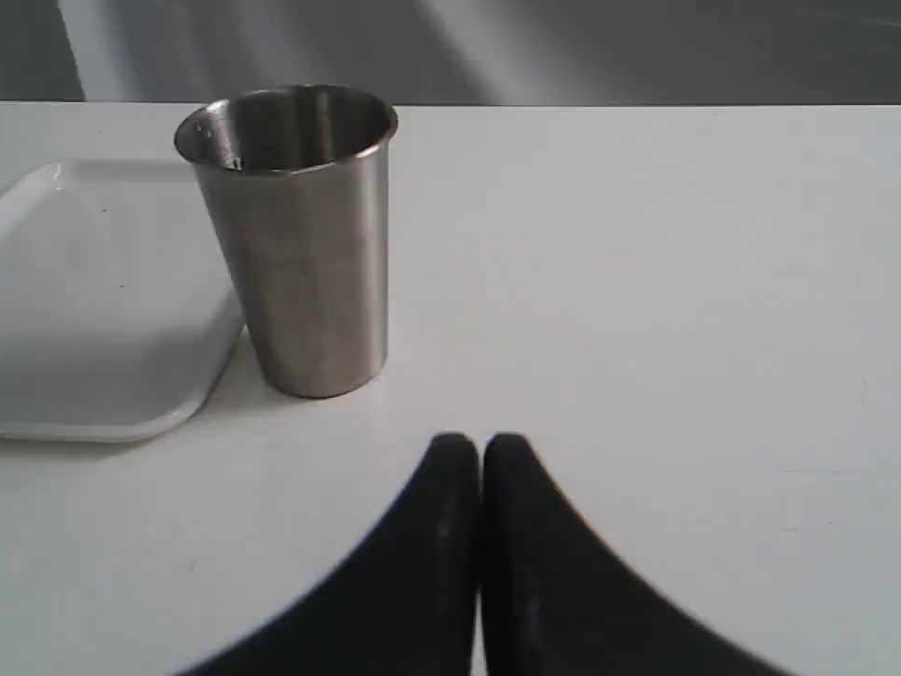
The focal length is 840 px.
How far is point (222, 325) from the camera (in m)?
0.433
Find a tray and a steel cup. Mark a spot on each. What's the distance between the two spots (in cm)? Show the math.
Tray: at (48, 311), depth ≈ 44.5 cm
Steel cup: at (297, 234), depth ≈ 32.9 cm
Difference across the image ≈ 15.8 cm
Depth difference = 44.5 - 32.9 = 11.6 cm
Distance = sqrt(difference across the image^2 + depth difference^2) = sqrt(15.8^2 + 11.6^2) = 19.6 cm
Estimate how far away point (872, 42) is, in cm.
112.8
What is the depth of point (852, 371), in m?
0.409
